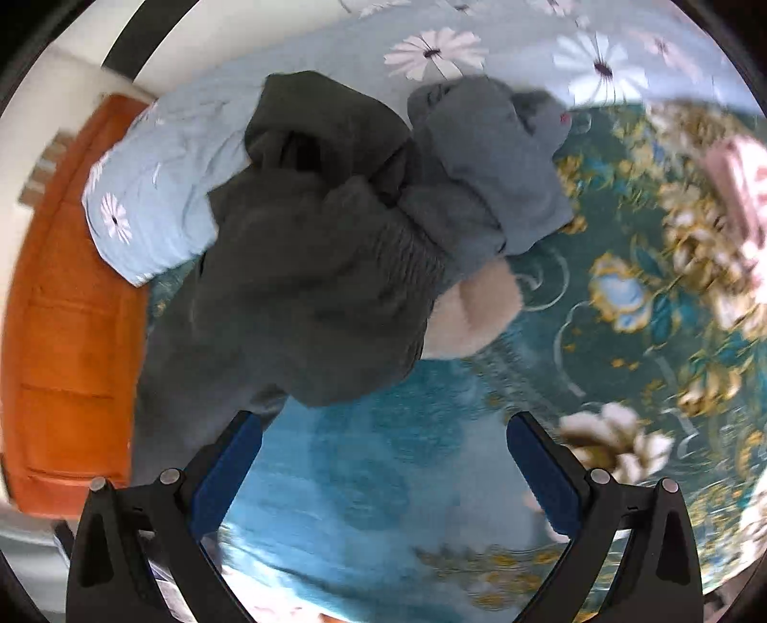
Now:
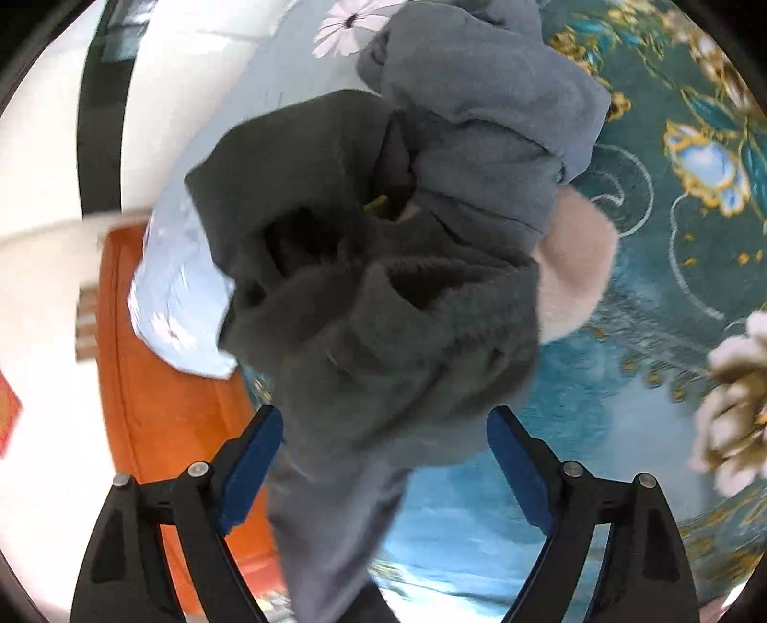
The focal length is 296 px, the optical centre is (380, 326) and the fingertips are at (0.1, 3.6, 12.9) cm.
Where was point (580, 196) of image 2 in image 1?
[508, 268]
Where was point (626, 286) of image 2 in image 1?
[513, 344]
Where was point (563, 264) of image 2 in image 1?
[471, 307]
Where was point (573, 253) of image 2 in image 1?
[482, 303]
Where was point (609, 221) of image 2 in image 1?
[521, 294]
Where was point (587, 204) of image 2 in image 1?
[511, 276]
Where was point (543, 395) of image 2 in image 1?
[415, 400]
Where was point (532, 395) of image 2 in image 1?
[407, 397]
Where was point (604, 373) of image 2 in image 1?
[471, 400]
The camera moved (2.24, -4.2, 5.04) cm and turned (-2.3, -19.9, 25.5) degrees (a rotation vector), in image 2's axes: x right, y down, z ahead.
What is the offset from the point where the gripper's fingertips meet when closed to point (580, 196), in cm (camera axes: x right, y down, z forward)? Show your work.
Match in image 1: (508, 268)
Lens distortion: too large to triangulate
Estimated depth ≈ 18.7 cm
Right of the camera ≈ 16.7 cm
Down from the camera ≈ -10.8 cm
From the fingertips = (right, down, depth) - fingertips = (16.7, -10.8, 18.7) - (0.1, 3.6, 12.9) = (16.6, -14.4, 5.8) cm
Between the fingers? no
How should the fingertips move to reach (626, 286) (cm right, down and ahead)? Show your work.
Match in image 1: (513, 344)
Lens distortion: too large to triangulate
Estimated depth ≈ 17.1 cm
Right of the camera ≈ 19.4 cm
Down from the camera ≈ -3.1 cm
From the fingertips = (right, down, depth) - fingertips = (19.4, -3.1, 17.1) - (0.1, 3.6, 12.9) = (19.3, -6.7, 4.2) cm
Between the fingers? no
